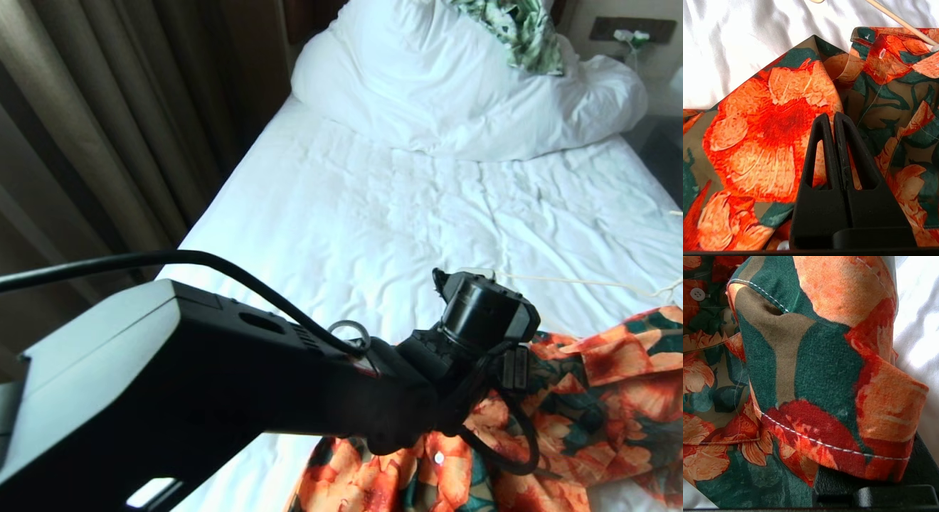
[INFO] 3D dist the spot at pixel (727,422) to the spot at pixel (936,374): 181 mm
[INFO] the spot at pixel (715,333) observed depth: 237 mm
[INFO] point-to-point distance the spot at pixel (715,333)–the spot at pixel (933,356): 204 mm
[INFO] the spot at pixel (928,408) distance from lens: 172 mm
[INFO] depth of the spot at pixel (933,444): 165 mm
[INFO] closer to camera (the spot at pixel (936,374) vs the spot at pixel (727,422)): the spot at pixel (936,374)
[INFO] the spot at pixel (933,356) depth value: 180 mm
